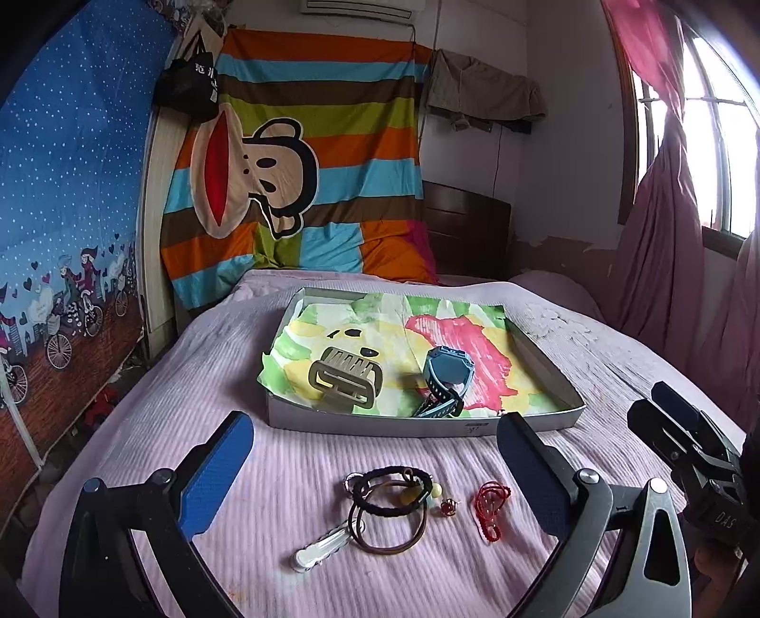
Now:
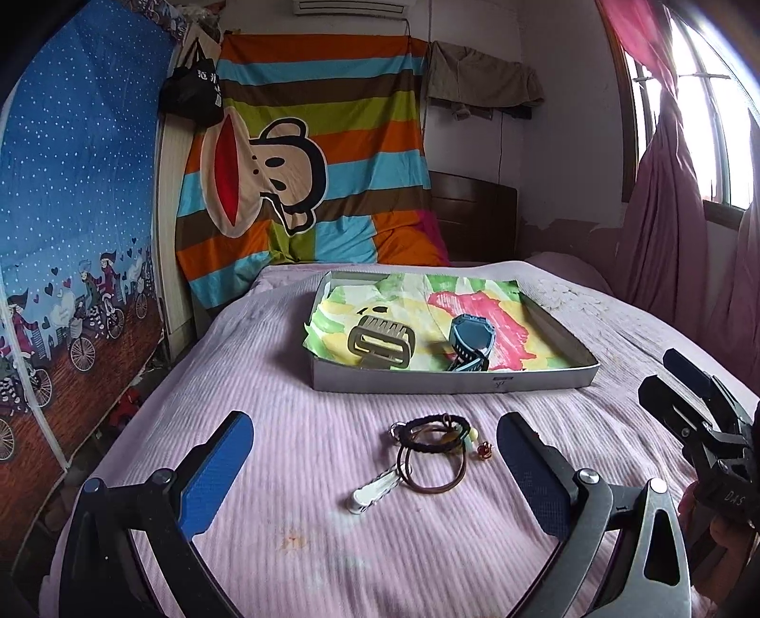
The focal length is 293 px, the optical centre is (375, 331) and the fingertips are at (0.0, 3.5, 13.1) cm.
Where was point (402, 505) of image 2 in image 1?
[350, 567]
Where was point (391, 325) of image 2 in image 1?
[356, 361]
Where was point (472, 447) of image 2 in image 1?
[435, 502]
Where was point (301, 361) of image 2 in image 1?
[257, 394]
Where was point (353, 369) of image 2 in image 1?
[309, 410]
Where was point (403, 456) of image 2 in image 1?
[355, 512]
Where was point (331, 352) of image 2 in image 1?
[292, 384]
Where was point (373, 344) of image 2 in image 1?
[336, 379]
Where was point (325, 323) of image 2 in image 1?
[290, 347]
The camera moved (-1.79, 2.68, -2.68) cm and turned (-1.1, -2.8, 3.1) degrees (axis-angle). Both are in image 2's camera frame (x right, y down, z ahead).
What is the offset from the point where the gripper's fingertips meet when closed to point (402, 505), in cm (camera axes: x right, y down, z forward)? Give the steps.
In image 1: (350, 567)
Lens distortion: too large to triangulate
Depth by eye ≈ 16.0 cm
Right of the camera ≈ 1.7 cm
Down from the camera ≈ 10.9 cm
From the fingertips = (right, down, depth) - fingertips = (1.7, 10.9, 16.0) - (0.0, 3.5, 13.1) = (1.7, 7.4, 2.9) cm
Between the fingers? no
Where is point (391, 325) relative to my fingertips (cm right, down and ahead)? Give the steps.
In image 1: (356, 361)
Lens distortion: small
Without the rotation = (356, 361) rotated by (1.1, 2.8, -3.1) degrees = (372, 356)
Parallax in y = 356 - 325 = 31 px
Pixels from centre = 356 - 331 = 25 px
Depth = (focal length * move down - pixels from centre * move ahead) / parallax = (293 * 2.68 - 25 * (-2.68)) / 31 = (785.24 - (-67)) / 31 = 852.24 / 31 = 27.5 cm
Right of the camera = (x - centre x) * depth / focal length = (391 - 375) * 27.5 / 293 = 1.5 cm
Down from the camera = (y - centre y) * depth / focal length = (325 - 331) * 27.5 / 293 = -0.6 cm
From the fingertips = (right, down, depth) - fingertips = (1.5, -0.6, 27.5) - (0.0, 3.5, 13.1) = (1.5, -4.1, 14.4) cm
Between the fingers? no
